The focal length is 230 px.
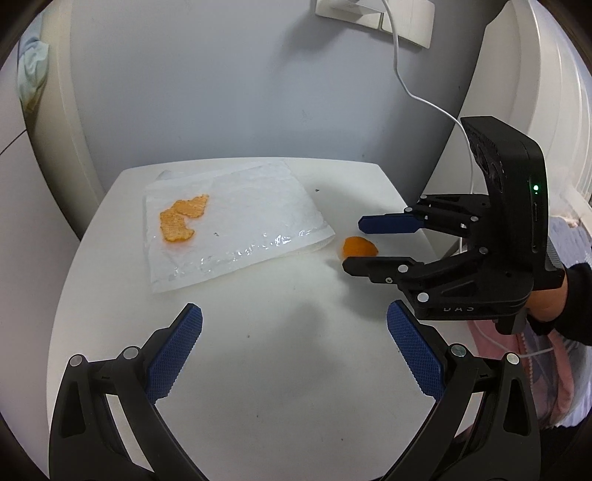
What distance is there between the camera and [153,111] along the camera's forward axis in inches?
8.22

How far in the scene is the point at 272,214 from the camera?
17.7 cm

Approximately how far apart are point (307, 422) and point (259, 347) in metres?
0.053

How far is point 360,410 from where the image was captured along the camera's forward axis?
10.2cm

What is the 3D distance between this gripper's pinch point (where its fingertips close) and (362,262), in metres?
0.052

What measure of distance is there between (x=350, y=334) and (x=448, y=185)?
0.309m

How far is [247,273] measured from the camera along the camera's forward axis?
0.506 ft

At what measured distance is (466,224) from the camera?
0.133 m

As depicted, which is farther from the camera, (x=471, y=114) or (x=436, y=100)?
(x=436, y=100)

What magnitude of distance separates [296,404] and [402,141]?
38.6 cm

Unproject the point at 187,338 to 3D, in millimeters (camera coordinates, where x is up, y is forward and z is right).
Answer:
(-42, 85, -48)

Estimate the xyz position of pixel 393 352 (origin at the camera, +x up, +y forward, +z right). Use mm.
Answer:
(-73, 128, 64)

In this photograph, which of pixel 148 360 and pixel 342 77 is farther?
pixel 342 77

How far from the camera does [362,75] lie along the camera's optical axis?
23.4 cm

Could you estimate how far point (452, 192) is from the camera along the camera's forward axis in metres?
0.293

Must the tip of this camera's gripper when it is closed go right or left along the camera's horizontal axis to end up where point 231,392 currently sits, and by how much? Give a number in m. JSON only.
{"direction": "left", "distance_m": 0.036}

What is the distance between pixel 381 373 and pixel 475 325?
0.116 meters

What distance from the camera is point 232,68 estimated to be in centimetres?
20.0

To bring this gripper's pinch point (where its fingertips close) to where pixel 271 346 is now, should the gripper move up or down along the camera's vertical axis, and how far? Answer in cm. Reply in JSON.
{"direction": "down", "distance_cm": 2.7}

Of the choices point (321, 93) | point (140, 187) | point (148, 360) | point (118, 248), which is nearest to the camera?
point (148, 360)

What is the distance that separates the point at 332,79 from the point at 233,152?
16.6 centimetres

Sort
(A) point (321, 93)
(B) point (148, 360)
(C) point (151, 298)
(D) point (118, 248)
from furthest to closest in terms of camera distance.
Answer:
(A) point (321, 93) > (D) point (118, 248) > (C) point (151, 298) > (B) point (148, 360)

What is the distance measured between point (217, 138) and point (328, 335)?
26.7 cm

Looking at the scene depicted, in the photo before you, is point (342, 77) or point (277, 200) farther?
point (342, 77)

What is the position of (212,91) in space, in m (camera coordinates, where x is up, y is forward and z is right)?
(0.181, 0.216, -0.100)

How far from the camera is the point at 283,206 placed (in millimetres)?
185

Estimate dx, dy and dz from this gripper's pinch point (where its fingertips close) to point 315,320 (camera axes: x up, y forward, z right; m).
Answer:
(-0.014, 0.006, 0.012)
